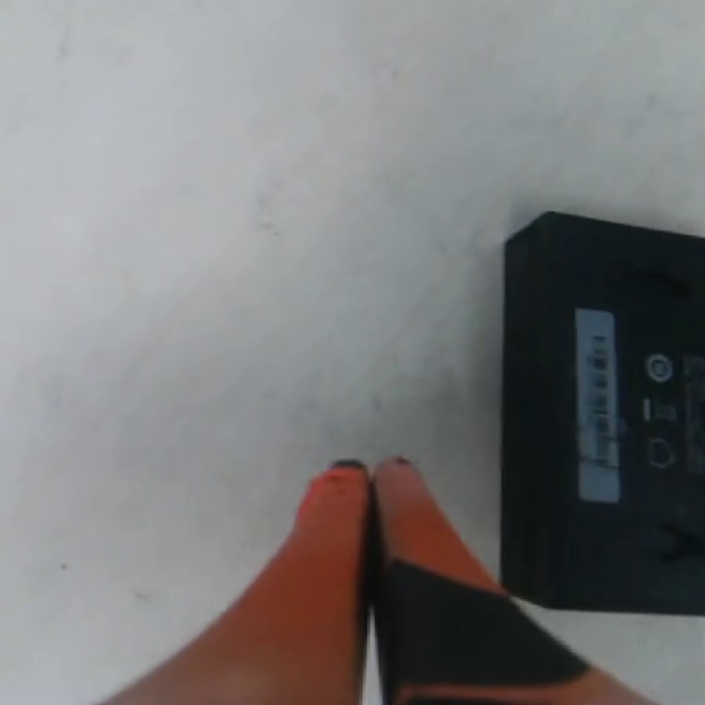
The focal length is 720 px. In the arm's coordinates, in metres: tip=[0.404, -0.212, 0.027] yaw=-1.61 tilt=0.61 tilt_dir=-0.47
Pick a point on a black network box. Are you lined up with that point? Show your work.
Black network box: at (636, 505)
Spot straight below the gripper: (327, 500)
Offset right in the picture ≈ 0.056 m
Offset up in the picture ≈ 0.000 m
Picture right, in the arm's axes = (cos(yaw), sin(yaw)) = (cos(-1.61), sin(-1.61)) = (-0.039, -0.999)
Picture up, in the arm's axes = (-sin(yaw), cos(yaw)) = (0.999, -0.039)
Move = offset right × picture right + offset up × picture up = 0.056 × (-0.039, -0.999) + 0.000 × (0.999, -0.039) = (-0.002, -0.056) m
New position = tip + move = (0.404, -0.212) + (-0.002, -0.056) = (0.402, -0.268) m
Length of the move = √((-0.002)² + (-0.056)²) = 0.056 m
Lined up (within 0.02 m)? 0.056 ≥ 0.02, so no
